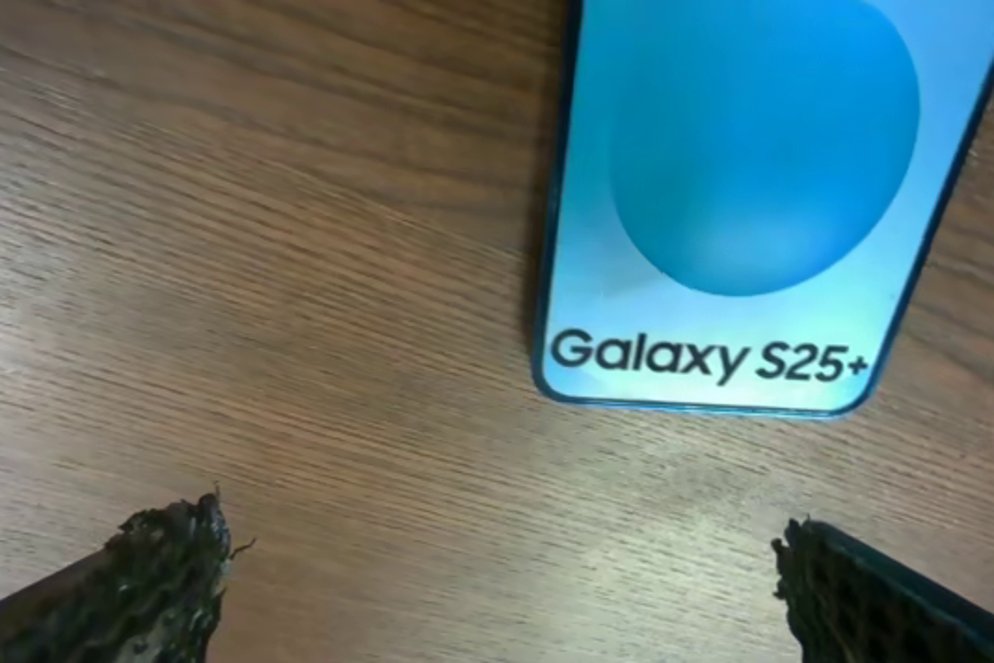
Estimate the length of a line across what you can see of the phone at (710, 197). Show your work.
True size ≈ 7.6 cm
Endpoints: (551, 189), (943, 210)
Size in pixels = sqrt((943 - 551)^2 + (210 - 189)^2) = 393 px
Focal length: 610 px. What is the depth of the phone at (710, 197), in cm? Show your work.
Distance = focal length * true size / size in pixels = 610 * 7.6 / 393 = 11.8 cm
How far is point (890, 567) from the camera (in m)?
0.080
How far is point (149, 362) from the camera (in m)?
0.132
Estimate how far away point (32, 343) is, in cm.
12.9
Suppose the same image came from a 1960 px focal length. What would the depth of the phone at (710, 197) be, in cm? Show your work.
Distance = focal length * true size / size in pixels = 1960 * 7.6 / 393 = 37.9 cm
